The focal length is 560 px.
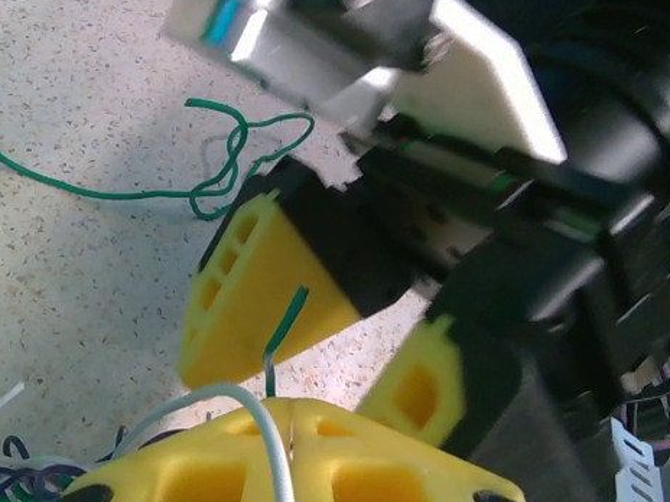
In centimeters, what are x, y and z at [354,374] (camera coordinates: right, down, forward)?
(0.9, 6.2, 29.0)

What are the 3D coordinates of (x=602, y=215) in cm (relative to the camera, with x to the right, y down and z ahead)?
(4.8, -0.7, 10.6)

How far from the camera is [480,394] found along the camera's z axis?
0.096 metres

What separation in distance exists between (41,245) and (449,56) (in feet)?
0.643

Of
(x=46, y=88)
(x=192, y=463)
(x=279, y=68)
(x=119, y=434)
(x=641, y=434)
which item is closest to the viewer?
(x=192, y=463)

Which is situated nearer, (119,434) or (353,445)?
(353,445)

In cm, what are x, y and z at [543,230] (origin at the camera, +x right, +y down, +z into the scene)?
(3.8, -0.4, 10.7)

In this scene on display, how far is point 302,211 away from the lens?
6.52 inches

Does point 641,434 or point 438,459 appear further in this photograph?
point 641,434

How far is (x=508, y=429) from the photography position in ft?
0.310

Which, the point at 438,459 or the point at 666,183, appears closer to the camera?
the point at 438,459

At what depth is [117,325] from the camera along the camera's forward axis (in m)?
0.234

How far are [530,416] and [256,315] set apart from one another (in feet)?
0.307

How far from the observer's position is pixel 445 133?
141mm

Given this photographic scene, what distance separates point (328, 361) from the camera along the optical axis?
0.285 meters

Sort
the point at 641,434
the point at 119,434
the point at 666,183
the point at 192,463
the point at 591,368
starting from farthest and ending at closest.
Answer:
the point at 641,434, the point at 119,434, the point at 666,183, the point at 591,368, the point at 192,463

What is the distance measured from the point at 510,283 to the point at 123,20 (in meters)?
0.323

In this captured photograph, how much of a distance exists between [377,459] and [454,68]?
0.080m

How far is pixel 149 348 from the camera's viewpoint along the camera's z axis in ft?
0.777

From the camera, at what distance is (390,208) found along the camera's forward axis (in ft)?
0.496

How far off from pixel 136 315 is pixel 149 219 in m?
0.053

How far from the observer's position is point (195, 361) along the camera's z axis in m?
0.166

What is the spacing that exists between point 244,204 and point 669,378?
35.2 centimetres
